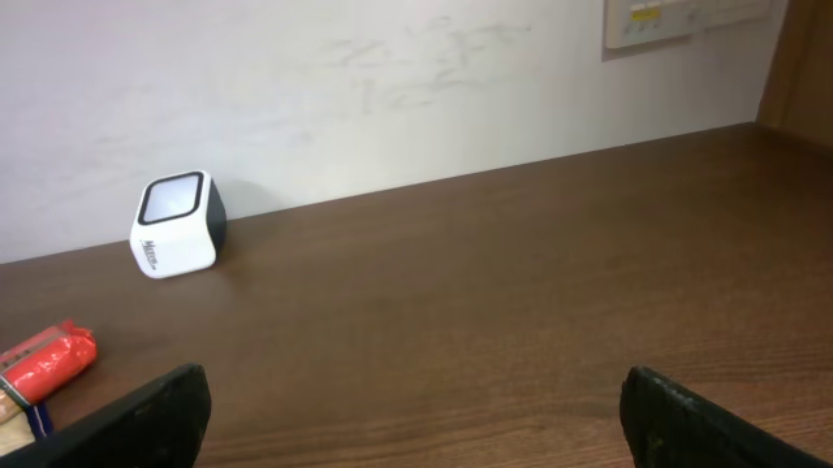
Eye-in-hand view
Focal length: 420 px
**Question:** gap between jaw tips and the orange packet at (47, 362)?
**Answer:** The fingertips are 416 mm from the orange packet at (47, 362).

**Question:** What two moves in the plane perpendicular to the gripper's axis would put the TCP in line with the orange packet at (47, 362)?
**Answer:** The alignment correction needed for the orange packet at (47, 362) in the tool frame is 314 mm left and 179 mm down.

